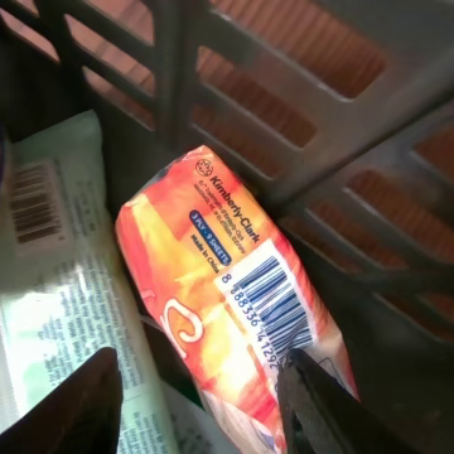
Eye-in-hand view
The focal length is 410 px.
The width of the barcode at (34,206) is 1.4 centimetres.
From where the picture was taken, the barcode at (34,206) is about 12.4 centimetres away.
